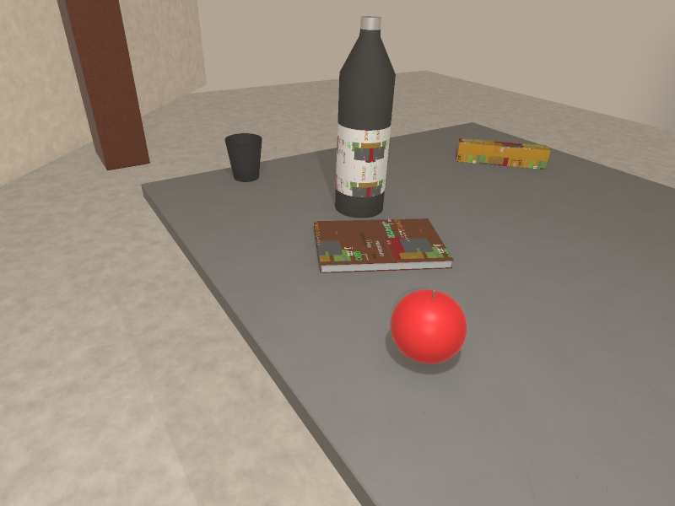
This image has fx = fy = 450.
Operator: Pick the nearer of the cup @ (245, 156) and the box @ (502, 153).
Robot: cup
Operator: Give an estimate of the distance between the book @ (379, 245) and the box @ (502, 153). Report lengths in cm. Just the number.
Robot: 50.9
Operator: depth check: the surface at (334, 268) beyond the surface at (408, 349)?
Robot: yes
Operator: Which is the more faraway one, the surface at (402, 319) or the bottle @ (364, 124)?
Robot: bottle @ (364, 124)
